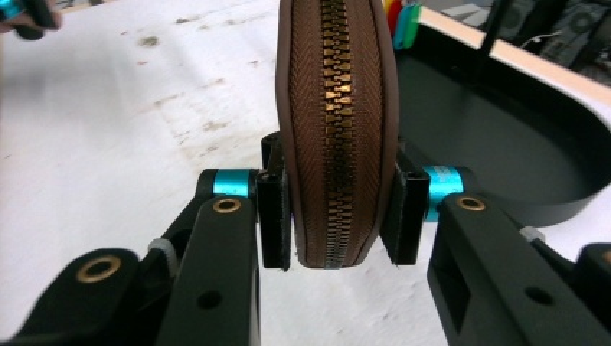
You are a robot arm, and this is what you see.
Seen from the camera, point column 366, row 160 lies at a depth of 0.083 m.
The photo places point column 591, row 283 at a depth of 0.058 m.
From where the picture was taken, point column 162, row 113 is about 0.311 m away.
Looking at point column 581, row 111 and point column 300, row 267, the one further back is point column 581, row 111.
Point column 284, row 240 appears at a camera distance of 0.089 m.
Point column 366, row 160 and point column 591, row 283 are 0.051 m apart.
